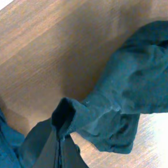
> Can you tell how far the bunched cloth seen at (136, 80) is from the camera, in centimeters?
Roughly 39.6 centimeters.
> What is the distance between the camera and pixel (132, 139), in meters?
Maybe 0.385 meters.
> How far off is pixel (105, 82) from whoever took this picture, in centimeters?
The camera is 38.3 centimeters from pixel (105, 82).
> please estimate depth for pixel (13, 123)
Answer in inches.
About 16.0 inches.
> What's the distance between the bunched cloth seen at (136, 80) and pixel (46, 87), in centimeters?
That's roughly 23.5 centimeters.
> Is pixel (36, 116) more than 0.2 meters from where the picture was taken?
yep
